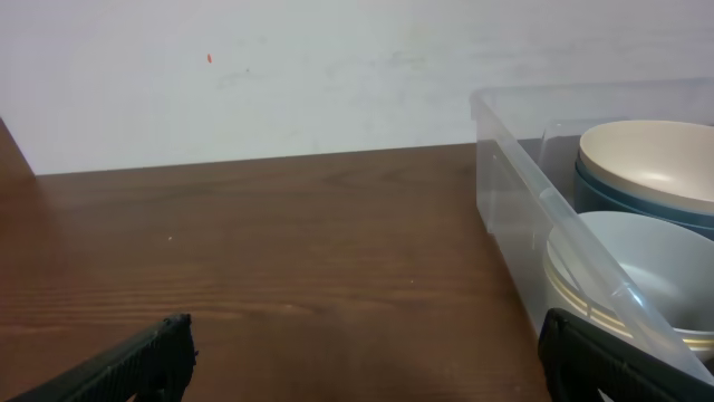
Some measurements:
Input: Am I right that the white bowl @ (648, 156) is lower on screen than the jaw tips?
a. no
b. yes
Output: a
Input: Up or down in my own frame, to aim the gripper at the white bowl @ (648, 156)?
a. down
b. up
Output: a
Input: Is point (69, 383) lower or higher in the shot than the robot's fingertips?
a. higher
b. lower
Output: b
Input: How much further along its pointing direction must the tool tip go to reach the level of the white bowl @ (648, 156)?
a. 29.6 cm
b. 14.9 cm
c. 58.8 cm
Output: a
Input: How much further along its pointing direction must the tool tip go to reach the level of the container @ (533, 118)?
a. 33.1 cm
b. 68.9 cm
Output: a
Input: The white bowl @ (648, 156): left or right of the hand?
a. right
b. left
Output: a
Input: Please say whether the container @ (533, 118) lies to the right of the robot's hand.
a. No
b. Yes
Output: b
